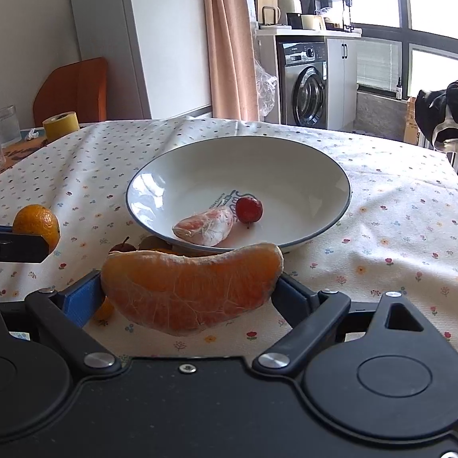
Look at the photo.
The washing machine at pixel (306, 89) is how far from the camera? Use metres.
roughly 1.673 m
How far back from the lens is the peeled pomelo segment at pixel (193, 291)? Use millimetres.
roughly 118 mm
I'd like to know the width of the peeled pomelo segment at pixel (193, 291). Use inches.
roughly 1.3 in
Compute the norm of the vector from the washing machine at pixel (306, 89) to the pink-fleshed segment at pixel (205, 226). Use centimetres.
roughly 180.2 cm
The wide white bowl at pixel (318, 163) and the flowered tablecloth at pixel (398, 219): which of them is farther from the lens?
the wide white bowl
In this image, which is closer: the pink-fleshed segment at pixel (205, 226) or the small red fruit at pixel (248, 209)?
the pink-fleshed segment
